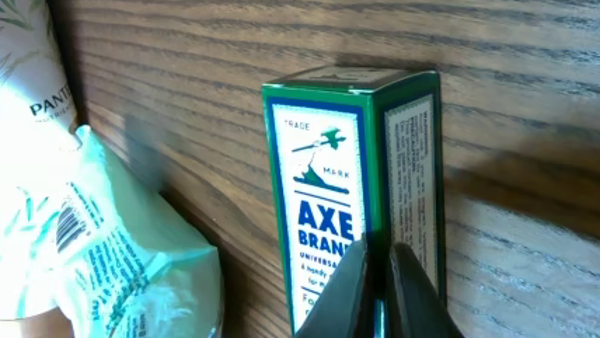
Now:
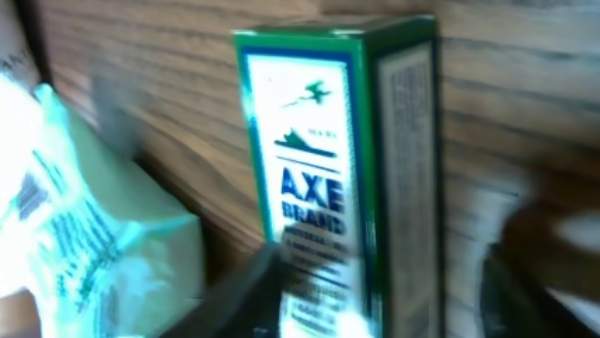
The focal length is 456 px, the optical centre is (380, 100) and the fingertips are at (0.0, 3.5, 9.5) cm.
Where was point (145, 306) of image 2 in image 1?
[170, 331]
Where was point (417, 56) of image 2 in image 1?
[419, 107]
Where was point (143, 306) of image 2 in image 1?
[169, 331]
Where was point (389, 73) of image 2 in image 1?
[394, 123]
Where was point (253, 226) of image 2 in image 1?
[266, 258]
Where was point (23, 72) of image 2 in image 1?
[62, 110]
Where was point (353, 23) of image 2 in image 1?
[365, 80]
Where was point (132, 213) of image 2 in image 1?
[160, 245]
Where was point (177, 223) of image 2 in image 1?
[199, 254]
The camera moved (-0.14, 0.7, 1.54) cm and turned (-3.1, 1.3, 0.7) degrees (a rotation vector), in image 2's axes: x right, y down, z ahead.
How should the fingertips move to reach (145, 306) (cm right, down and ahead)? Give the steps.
Same point in image 1: (170, 331)
Lens distortion: small
Without the rotation = (170, 331) rotated by (3.1, -1.3, -0.7) degrees = (166, 306)
Parallax in x = 166 - 145 = 21 px
Pixels from centre = 166 - 380 = -214 px
Depth = (focal length · move right - pixels from centre · move ahead) / parallax = (456 · (-0.14) - (-214) · 1.54) / 21 = (-63.84 - (-329.56)) / 21 = 265.72 / 21 = 12.7 cm
Right of the camera = (x - centre x) · depth / focal length = (145 - 380) · 12.7 / 456 = -6.5 cm
Down from the camera = (y - centre y) · depth / focal length = (306 - 100) · 12.7 / 456 = 5.7 cm
Offset = (right, down, depth) - fingertips = (-6.5, 5.7, 12.7) - (0.0, 3.5, 9.5) = (-6.5, 2.2, 3.2) cm
Would closing now pinch that exact spot? no
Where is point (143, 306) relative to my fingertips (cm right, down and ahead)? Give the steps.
Same point in image 1: (169, 331)
Lens distortion: small
Without the rotation = (169, 331) rotated by (3.1, -1.3, -0.7) degrees = (165, 306)
Parallax in x = 165 - 143 = 22 px
Pixels from centre = 165 - 380 = -215 px
Depth = (focal length · move right - pixels from centre · move ahead) / parallax = (456 · (-0.14) - (-215) · 1.54) / 22 = (-63.84 - (-331.1)) / 22 = 267.26 / 22 = 12.1 cm
Right of the camera = (x - centre x) · depth / focal length = (143 - 380) · 12.1 / 456 = -6.3 cm
Down from the camera = (y - centre y) · depth / focal length = (306 - 100) · 12.1 / 456 = 5.5 cm
Offset = (right, down, depth) - fingertips = (-6.3, 5.5, 12.1) - (0.0, 3.5, 9.5) = (-6.3, 2.0, 2.6) cm
Would closing now pinch that exact spot? no
